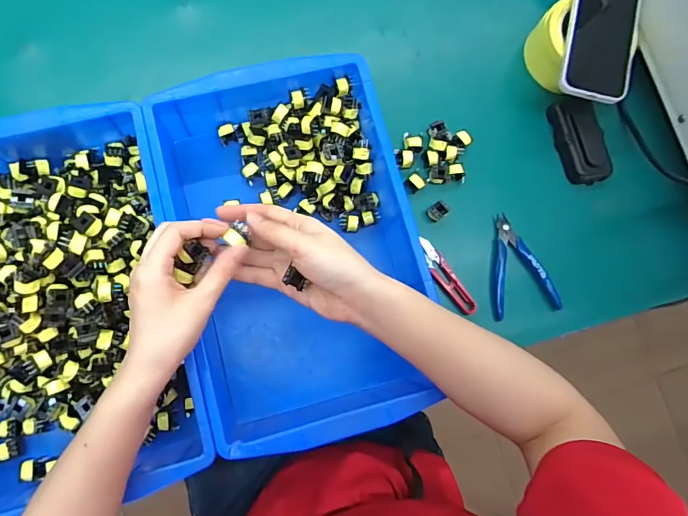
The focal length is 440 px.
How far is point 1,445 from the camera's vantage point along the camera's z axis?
401mm

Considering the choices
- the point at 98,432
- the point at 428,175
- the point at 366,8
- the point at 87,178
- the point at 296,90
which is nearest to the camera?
the point at 98,432

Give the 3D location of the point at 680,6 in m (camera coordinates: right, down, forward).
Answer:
(0.340, -0.257, 0.481)

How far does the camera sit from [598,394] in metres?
1.48

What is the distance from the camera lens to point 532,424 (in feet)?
1.24

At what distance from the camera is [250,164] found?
0.49 m

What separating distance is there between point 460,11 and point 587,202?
0.29 metres

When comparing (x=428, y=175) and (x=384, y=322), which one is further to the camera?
(x=428, y=175)

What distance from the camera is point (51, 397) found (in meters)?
0.39

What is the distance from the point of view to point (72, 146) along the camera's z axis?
1.488ft

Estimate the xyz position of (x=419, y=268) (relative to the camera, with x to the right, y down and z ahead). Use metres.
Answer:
(0.070, 0.010, 0.429)

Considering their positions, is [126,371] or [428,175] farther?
[428,175]

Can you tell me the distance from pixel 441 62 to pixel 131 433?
22.39 inches

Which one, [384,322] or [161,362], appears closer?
[161,362]

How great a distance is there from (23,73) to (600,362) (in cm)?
154.9

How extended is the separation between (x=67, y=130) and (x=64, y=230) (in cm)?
13.3

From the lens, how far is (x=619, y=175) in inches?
21.23

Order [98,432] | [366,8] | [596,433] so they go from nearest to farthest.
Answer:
[98,432]
[596,433]
[366,8]

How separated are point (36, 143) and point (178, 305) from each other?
27.9 cm

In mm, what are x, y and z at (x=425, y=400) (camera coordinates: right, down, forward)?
(71, 128, 404)

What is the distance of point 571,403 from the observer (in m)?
0.38

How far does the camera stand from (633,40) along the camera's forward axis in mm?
513

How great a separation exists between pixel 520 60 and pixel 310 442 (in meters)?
0.51
